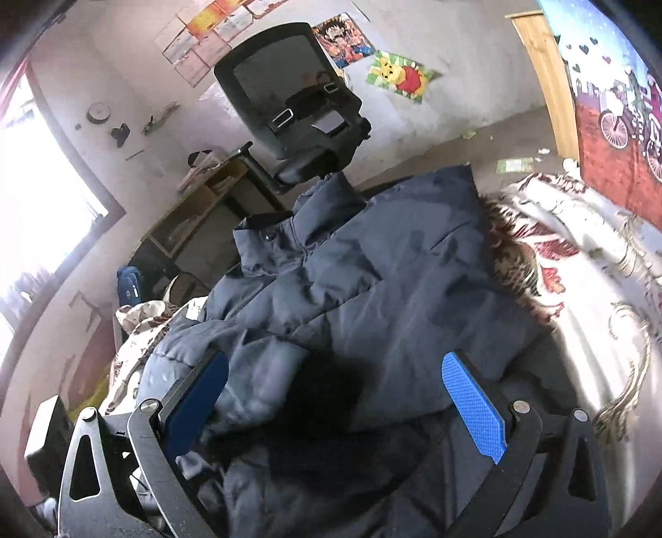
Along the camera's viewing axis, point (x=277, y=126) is 79.9 centimeters out.
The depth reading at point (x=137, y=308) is 65.9 centimeters.
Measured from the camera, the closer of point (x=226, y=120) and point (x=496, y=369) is point (x=496, y=369).
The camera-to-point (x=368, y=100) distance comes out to 134.8 centimeters.
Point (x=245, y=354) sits 19.4 centimeters from the camera.
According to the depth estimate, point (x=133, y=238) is 109.2 centimeters from the camera.
